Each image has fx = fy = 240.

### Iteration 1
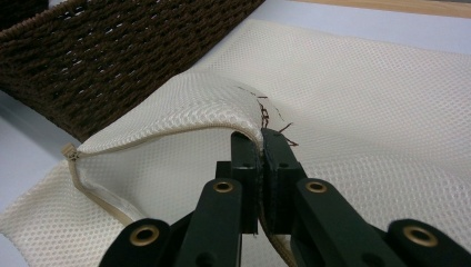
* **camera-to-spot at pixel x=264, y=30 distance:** 33.3 cm
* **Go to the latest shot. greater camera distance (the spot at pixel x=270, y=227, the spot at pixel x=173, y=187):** the spot at pixel x=173, y=187
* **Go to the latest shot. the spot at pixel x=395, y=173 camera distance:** 16.2 cm

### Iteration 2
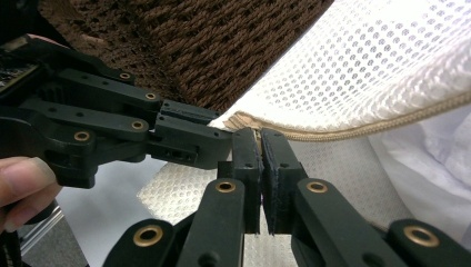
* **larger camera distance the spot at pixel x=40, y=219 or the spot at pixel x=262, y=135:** the spot at pixel x=40, y=219
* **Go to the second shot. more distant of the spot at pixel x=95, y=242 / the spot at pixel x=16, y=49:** the spot at pixel x=95, y=242
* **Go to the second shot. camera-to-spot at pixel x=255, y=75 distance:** 21.3 cm
